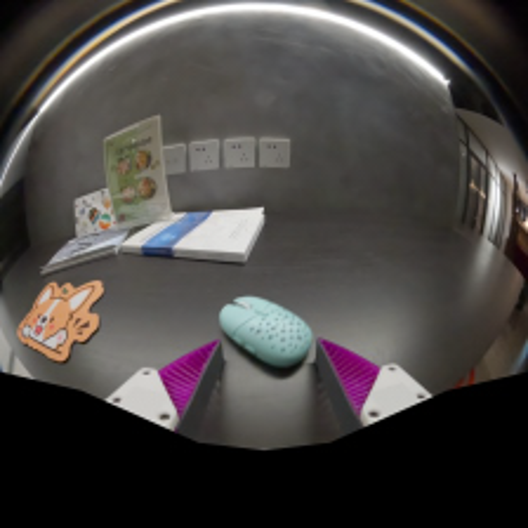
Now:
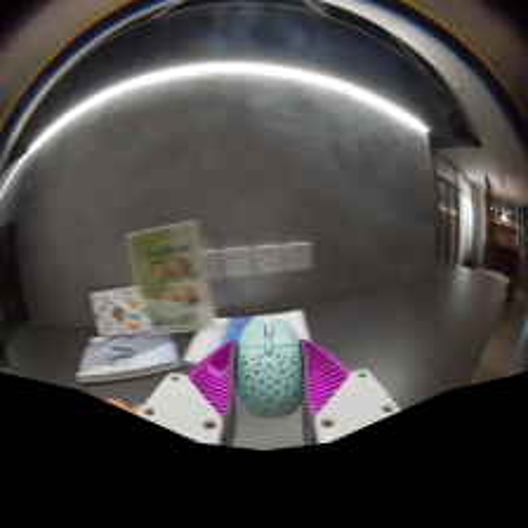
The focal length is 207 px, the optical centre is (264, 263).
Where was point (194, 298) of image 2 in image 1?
[152, 189]
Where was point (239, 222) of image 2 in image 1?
[209, 117]
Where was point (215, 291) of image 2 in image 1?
[180, 186]
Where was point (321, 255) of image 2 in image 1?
[304, 157]
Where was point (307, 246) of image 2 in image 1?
[284, 142]
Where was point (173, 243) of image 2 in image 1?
[138, 138]
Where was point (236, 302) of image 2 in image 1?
[201, 200]
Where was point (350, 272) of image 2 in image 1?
[341, 184]
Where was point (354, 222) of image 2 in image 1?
[349, 129]
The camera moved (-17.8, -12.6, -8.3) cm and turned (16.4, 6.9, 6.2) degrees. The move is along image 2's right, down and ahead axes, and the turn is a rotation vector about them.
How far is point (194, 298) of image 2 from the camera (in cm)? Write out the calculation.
In image 1: (152, 189)
Lens distortion: too large to triangulate
Depth by eye: about 55.2 cm
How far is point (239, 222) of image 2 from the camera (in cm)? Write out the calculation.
In image 1: (209, 117)
Lens distortion: too large to triangulate
Depth by eye: about 61.6 cm
